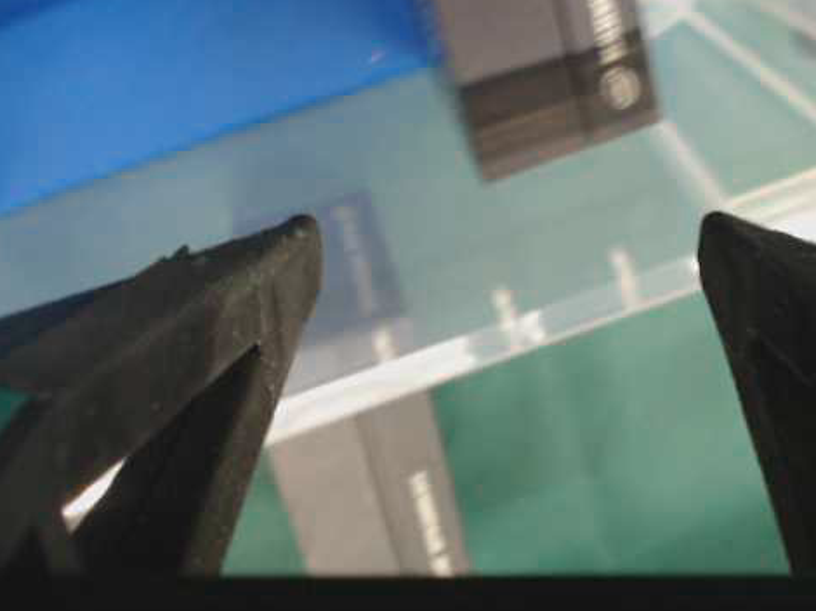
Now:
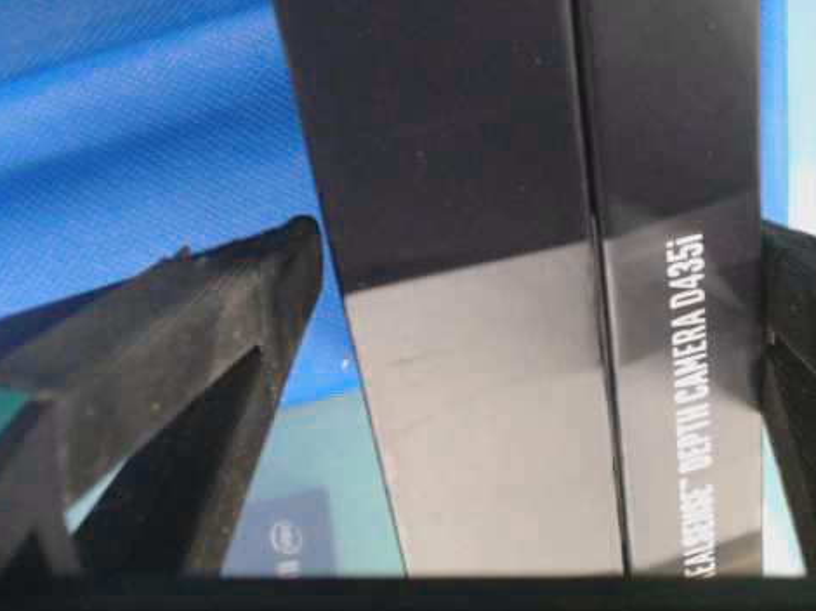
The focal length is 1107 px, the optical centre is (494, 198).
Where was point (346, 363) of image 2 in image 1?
[356, 63]
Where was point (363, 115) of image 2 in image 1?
out of view
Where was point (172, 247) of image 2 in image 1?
out of view
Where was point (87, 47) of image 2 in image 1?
out of view
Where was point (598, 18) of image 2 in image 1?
out of view
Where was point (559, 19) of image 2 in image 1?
out of view
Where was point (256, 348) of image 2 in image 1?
on the gripper
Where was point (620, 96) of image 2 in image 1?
out of view
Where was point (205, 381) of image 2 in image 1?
on the gripper
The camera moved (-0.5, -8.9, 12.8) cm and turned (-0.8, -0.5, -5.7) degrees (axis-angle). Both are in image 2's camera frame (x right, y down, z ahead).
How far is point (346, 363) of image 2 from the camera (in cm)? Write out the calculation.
Match in image 1: (356, 63)
Lens distortion: small
Corrected for the turn = (356, 63) rotated by (0.8, 0.5, 5.7) degrees = (380, 35)
Shift in y = 35 − 363 = -328 px
Pixels from centre = 35 − 198 = -163 px
Depth = (focal length × move down − pixels from centre × move ahead) ÷ shift = (1107 × (-8.9) − (-163) × 12.8) ÷ (-328) = (-9852.3 − (-2086.4)) ÷ (-328) = -7765.9 ÷ (-328) = 23.7 cm
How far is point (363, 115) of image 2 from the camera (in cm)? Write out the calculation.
Match in image 1: out of view, so can't triangulate
Depth ≈ 11.5 cm
